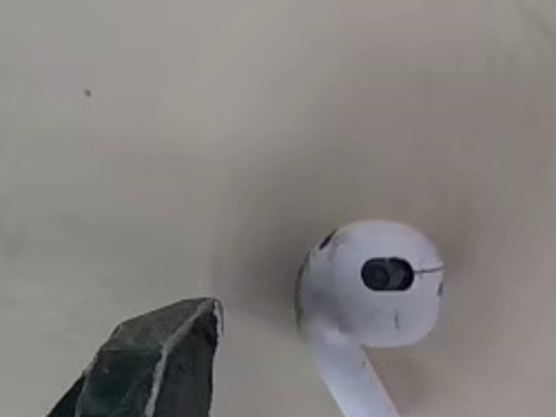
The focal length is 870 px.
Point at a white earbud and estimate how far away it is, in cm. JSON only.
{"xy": [371, 280], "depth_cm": 10.7}
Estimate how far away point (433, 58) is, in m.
0.102
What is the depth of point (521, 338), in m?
0.111
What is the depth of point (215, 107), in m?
0.102
